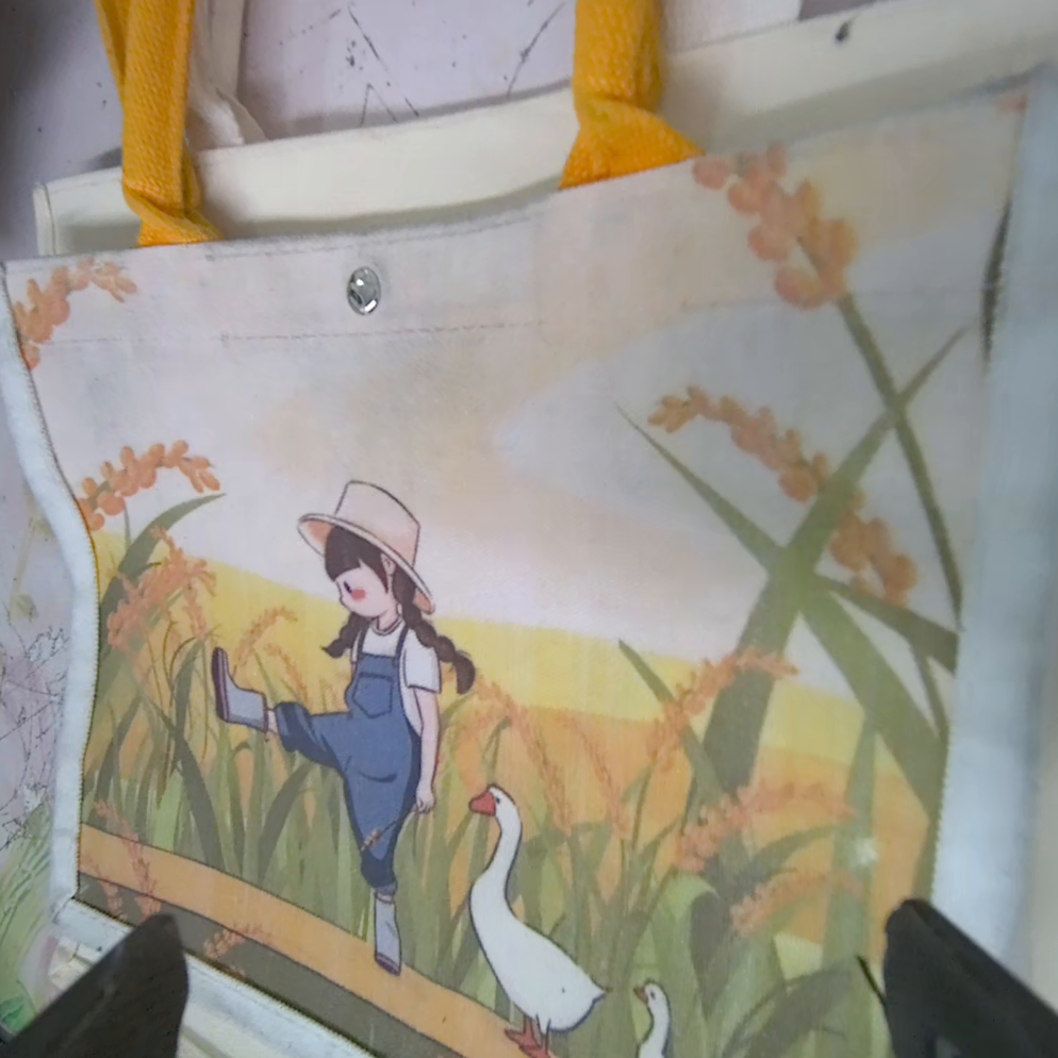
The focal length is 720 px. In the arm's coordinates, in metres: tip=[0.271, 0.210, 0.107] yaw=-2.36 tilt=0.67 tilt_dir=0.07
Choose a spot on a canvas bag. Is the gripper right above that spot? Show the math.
Canvas bag: at (617, 296)
Going straight down, the gripper lands at: (706, 773)
Offset right in the image ≈ -0.017 m
Offset up in the image ≈ 0.098 m
Image right, in the arm's axes = (cos(yaw), sin(yaw)) = (cos(-2.36), sin(-2.36)) = (-0.710, -0.704)
Image up, in the arm's axes = (-sin(yaw), cos(yaw)) = (0.704, -0.710)
Move = offset right × image right + offset up × image up = -0.017 × (-0.710, -0.704) + 0.098 × (0.704, -0.710) = (0.081, -0.058) m
New position = tip + move = (0.271, 0.210) + (0.081, -0.058) = (0.352, 0.152) m
Length of the move = √(0.081² + (-0.058)²) = 0.100 m
Lined up (within 0.02 m)? 0.100 ≥ 0.02, so no
